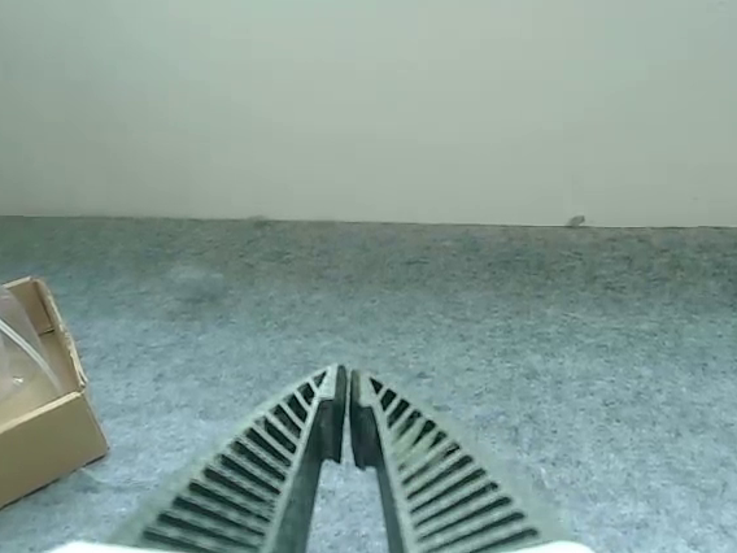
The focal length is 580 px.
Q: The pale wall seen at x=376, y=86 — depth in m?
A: 0.434
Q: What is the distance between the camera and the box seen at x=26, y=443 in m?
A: 0.273
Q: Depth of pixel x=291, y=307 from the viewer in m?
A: 0.398
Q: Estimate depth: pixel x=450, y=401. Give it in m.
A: 0.302
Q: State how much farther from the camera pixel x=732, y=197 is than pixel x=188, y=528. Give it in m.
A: 0.319
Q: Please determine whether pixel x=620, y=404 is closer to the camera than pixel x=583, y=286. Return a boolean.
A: true
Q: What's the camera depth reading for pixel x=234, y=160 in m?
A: 0.504
